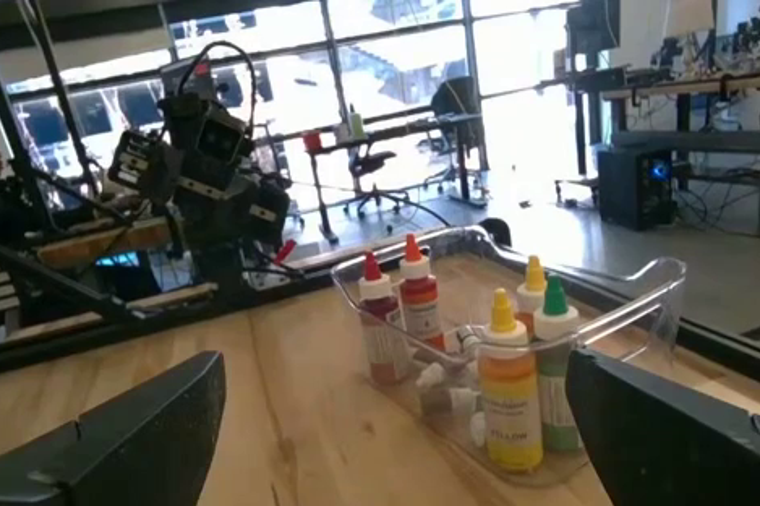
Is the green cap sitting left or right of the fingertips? Relative to the gripper, the green cap is on the right.
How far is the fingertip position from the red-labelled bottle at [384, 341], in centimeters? Right now, the red-labelled bottle at [384, 341] is 37.0 centimetres from the gripper tips.
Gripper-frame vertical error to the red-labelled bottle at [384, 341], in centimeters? In the gripper's frame, the vertical correction needed to align with the red-labelled bottle at [384, 341] is 15.4 centimetres down.
